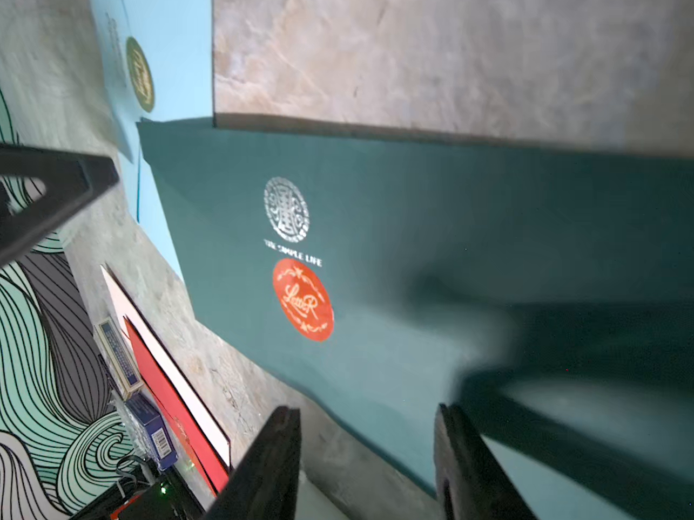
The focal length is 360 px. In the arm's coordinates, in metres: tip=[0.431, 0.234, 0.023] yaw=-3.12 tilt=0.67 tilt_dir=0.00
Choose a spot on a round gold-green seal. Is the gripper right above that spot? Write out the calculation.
Round gold-green seal: at (139, 70)
Going straight down, the gripper lands at: (403, 373)
Offset right in the image ≈ -0.146 m
Offset up in the image ≈ 0.071 m
Image right, in the arm's axes = (cos(yaw), sin(yaw)) = (cos(-3.12), sin(-3.12)) = (-1.000, -0.022)
Image up, in the arm's axes = (-sin(yaw), cos(yaw)) = (0.022, -1.000)
Move = offset right × image right + offset up × image up = -0.146 × (-1.000, -0.022) + 0.071 × (0.022, -1.000) = (0.148, -0.068) m
Goal = tip + move = (0.431, 0.234) + (0.148, -0.068) = (0.579, 0.166) m
Length of the move = √(0.148² + (-0.068)²) = 0.163 m
Lined up (within 0.02 m)? 0.163 ≥ 0.02, so no
